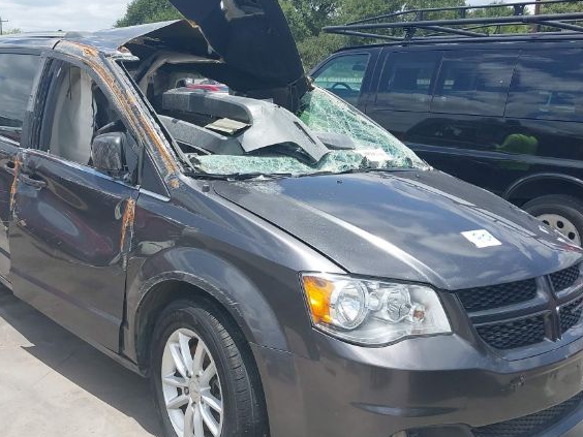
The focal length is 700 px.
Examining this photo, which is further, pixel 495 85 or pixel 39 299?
pixel 495 85

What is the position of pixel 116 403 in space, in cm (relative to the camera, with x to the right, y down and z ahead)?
(-94, 99, 372)

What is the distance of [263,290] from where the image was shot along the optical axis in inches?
105

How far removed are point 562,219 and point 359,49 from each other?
2698mm

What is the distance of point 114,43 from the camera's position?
384 cm

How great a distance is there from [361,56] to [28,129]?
416 centimetres

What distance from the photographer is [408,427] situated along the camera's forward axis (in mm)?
2485

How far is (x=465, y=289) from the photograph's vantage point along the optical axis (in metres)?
2.67

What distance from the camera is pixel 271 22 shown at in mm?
4093

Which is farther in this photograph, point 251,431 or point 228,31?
point 228,31

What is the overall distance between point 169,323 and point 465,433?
128 centimetres

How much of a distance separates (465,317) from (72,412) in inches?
83.1

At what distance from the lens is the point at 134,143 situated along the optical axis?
11.0ft

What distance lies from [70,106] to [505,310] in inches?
104

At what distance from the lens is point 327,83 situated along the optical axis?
7659 mm

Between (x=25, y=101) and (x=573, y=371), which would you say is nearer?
(x=573, y=371)

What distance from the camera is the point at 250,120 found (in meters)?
3.81

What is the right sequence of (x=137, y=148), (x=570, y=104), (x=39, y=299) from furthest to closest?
(x=570, y=104), (x=39, y=299), (x=137, y=148)

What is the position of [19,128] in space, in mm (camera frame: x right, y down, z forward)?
(-1666, -551, 4187)

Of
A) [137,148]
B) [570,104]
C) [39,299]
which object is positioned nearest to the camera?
[137,148]

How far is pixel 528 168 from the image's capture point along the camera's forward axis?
6.08 metres

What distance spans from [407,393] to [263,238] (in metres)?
0.78

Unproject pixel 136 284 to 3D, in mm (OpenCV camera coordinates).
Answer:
(-706, 302, 3178)
